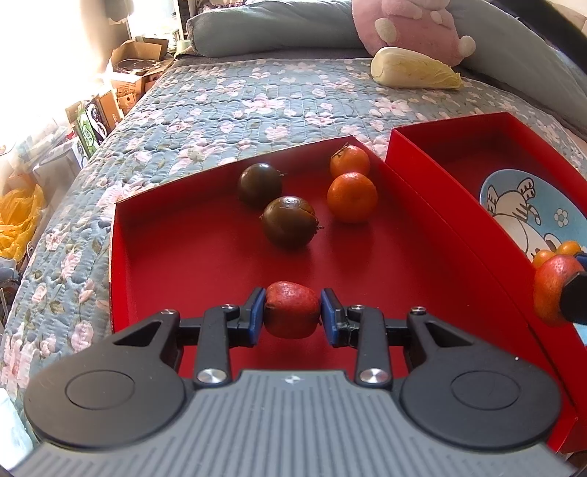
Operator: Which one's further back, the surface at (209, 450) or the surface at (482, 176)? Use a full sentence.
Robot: Of the two, the surface at (209, 450) and the surface at (482, 176), the farther is the surface at (482, 176).
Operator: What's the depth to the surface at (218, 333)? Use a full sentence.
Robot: The distance from the camera to the surface at (218, 333) comes out to 8.2 centimeters.
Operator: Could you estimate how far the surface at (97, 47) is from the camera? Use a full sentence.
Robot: From the lens, the surface at (97, 47) is about 115.6 centimeters away.
